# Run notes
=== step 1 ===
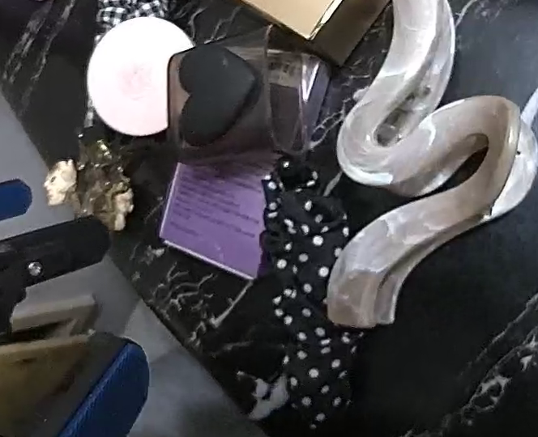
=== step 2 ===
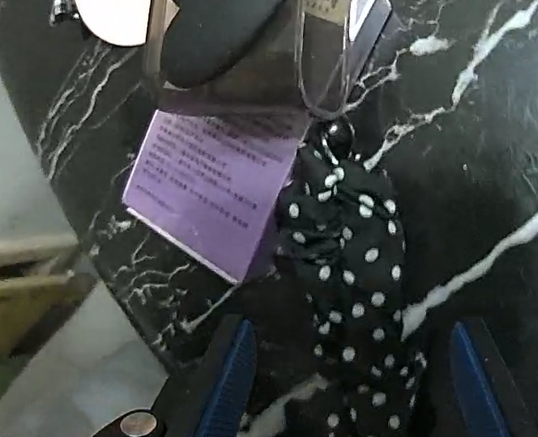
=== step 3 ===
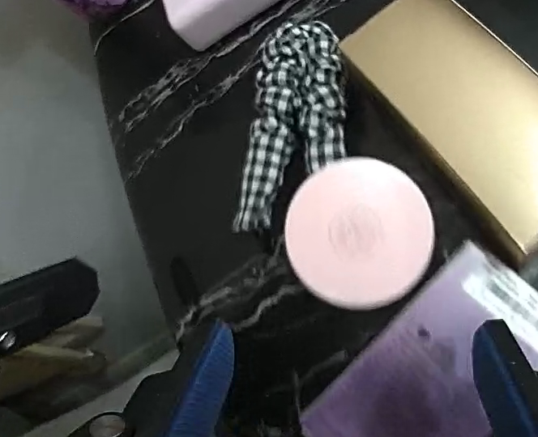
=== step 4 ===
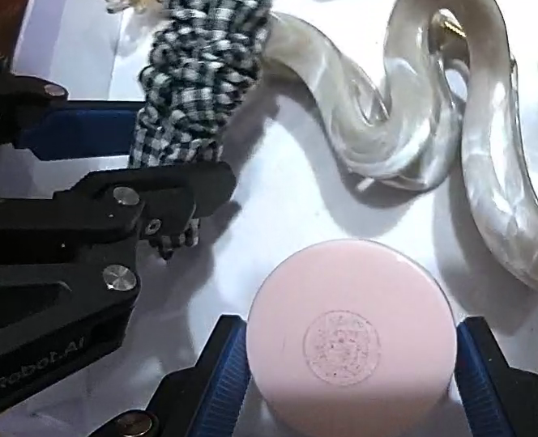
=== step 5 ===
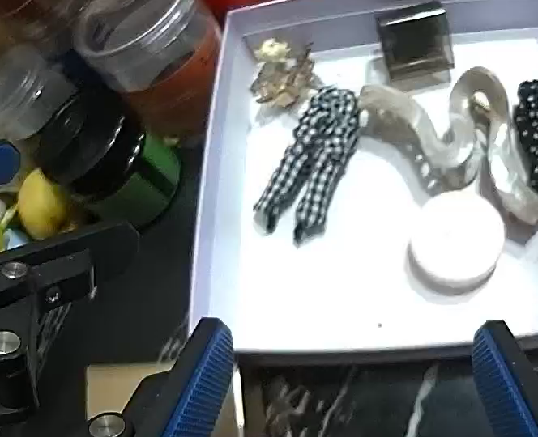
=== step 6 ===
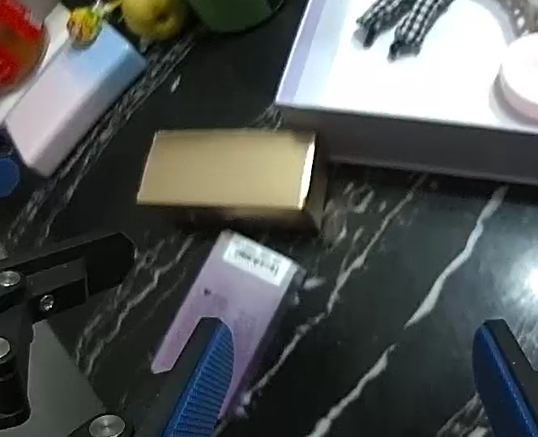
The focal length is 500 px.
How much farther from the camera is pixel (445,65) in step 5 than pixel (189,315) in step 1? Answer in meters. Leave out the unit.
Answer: 0.047
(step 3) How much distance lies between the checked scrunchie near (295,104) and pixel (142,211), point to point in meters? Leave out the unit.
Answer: 0.104
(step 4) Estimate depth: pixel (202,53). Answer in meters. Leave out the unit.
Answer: 0.135
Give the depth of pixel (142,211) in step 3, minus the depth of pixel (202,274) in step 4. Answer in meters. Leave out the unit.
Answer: 0.077
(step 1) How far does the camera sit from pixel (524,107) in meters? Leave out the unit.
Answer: 0.172
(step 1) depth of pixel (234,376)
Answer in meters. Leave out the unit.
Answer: 0.236
